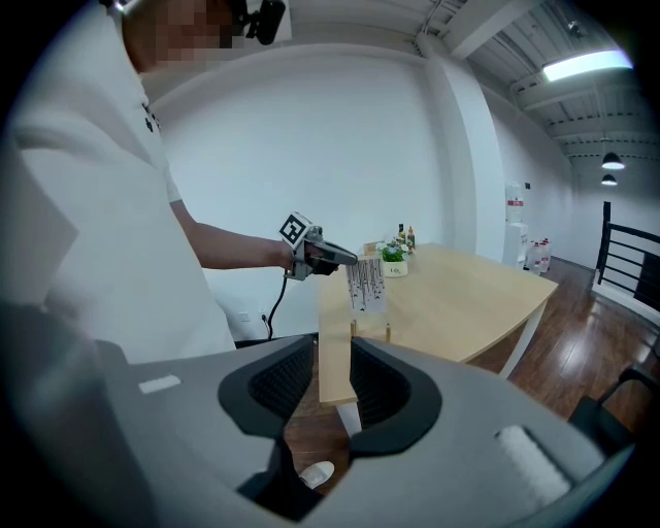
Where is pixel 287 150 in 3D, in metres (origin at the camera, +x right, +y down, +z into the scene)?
(-0.316, -0.793, 0.947)

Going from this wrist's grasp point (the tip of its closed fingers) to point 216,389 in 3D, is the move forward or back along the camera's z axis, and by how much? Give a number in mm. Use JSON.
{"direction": "back", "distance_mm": 64}

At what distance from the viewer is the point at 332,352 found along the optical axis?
357 mm

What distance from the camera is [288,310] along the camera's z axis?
1.238 meters

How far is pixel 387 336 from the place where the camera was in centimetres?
34.2

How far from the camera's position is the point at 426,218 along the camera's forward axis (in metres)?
1.176

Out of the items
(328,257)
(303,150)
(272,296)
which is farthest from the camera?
(272,296)

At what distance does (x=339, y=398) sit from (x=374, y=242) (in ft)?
3.527

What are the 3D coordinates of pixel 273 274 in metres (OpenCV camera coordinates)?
(-0.443, 0.100, 1.147)

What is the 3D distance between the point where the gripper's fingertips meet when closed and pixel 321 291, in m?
0.605

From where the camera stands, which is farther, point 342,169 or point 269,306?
point 269,306

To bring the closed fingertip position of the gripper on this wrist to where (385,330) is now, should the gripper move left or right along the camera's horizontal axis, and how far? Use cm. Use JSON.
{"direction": "right", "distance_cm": 15.4}

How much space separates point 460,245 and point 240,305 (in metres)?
2.022

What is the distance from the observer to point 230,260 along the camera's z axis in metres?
0.337

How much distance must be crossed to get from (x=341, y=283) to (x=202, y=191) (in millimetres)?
1239

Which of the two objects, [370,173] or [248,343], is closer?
[370,173]

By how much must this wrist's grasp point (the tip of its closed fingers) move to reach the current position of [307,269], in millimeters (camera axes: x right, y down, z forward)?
(-51, -34, 267)

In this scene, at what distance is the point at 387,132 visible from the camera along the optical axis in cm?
96.9

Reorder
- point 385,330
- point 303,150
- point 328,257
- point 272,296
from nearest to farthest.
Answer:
point 328,257
point 385,330
point 303,150
point 272,296

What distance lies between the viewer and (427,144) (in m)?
1.012

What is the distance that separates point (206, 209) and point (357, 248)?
1.210 metres

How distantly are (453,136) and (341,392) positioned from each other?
1.796m

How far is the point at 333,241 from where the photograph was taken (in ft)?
3.771

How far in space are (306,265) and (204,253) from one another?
0.250 m

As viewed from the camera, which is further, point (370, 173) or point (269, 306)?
point (269, 306)

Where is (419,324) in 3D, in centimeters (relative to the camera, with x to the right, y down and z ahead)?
(24.9, 17.9, 39.4)

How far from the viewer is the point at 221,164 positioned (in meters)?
0.907
